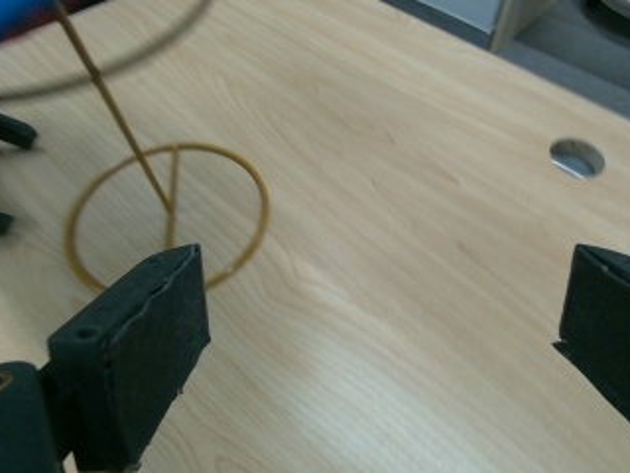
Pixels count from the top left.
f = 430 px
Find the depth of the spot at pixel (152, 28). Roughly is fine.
Around 52 centimetres.
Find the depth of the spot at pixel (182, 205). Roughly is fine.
Around 36 centimetres.
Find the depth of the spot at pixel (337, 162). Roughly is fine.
Around 38 centimetres.
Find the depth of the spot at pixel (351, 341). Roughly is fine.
Around 29 centimetres.
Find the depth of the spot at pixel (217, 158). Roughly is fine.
Around 39 centimetres.
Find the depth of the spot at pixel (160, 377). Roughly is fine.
Around 7 centimetres.
